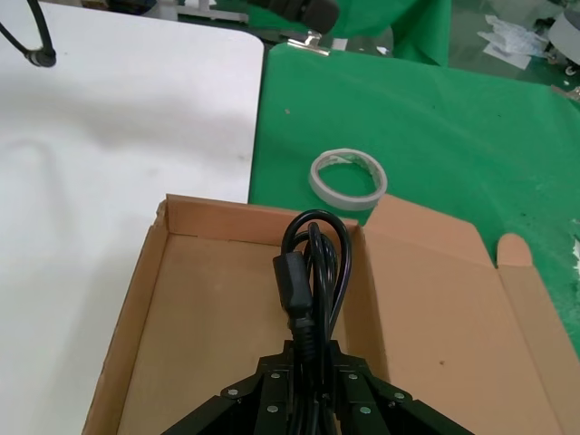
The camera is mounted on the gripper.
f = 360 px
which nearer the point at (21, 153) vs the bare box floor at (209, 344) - the bare box floor at (209, 344)
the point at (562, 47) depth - 244.3 cm
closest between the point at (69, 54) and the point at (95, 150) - the point at (95, 150)
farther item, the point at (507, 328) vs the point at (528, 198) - the point at (528, 198)
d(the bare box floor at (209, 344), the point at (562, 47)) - 318.4 cm
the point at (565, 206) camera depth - 47.7 cm
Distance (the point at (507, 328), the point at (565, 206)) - 24.5 cm
